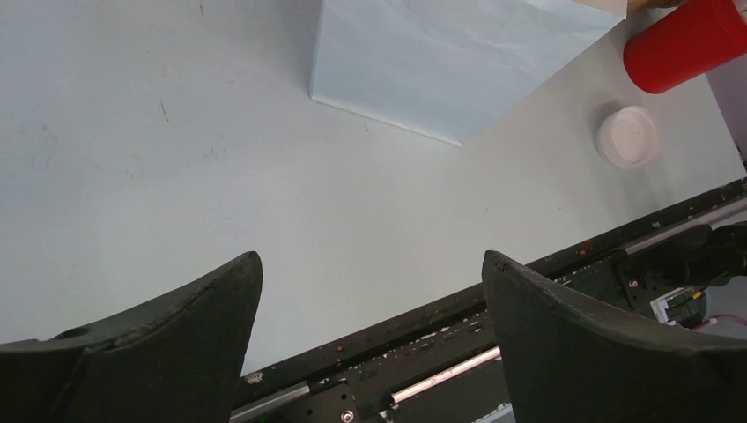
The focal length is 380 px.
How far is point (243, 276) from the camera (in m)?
0.127
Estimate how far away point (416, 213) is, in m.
0.491
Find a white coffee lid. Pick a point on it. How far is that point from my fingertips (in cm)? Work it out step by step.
Where the fingertips would meet: at (371, 258), depth ≈ 14.9 cm
White coffee lid: at (626, 136), depth ≈ 56.4 cm
Ahead = object depth − fingertip depth = 56.4 − 14.9 = 41.5 cm
Right of the fingertips ≈ 37.9 cm
Down from the fingertips ≈ -13.3 cm
Distance = √(ahead² + right² + down²) = √(41.5² + 37.9² + (-13.3)²) = 57.8 cm
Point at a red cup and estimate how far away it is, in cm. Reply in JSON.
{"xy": [696, 39], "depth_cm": 52.1}
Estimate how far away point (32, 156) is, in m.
0.397
